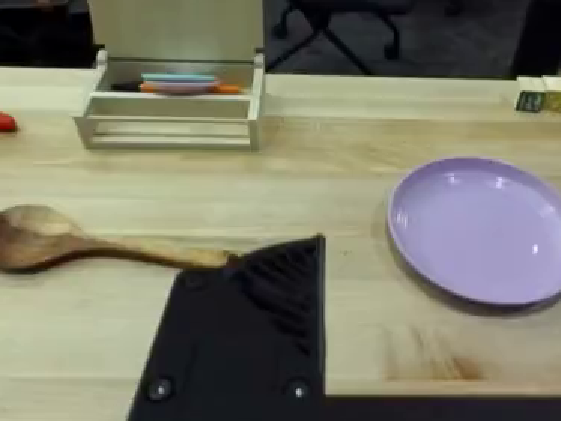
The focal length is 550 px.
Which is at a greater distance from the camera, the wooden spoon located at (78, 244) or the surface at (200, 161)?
The surface at (200, 161).
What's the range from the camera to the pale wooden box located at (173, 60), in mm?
641 millimetres.
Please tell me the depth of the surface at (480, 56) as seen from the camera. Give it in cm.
233.7 centimetres.
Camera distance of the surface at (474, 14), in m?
2.591 metres.
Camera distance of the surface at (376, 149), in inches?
23.2 inches.
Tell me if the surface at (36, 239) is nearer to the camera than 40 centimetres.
No.
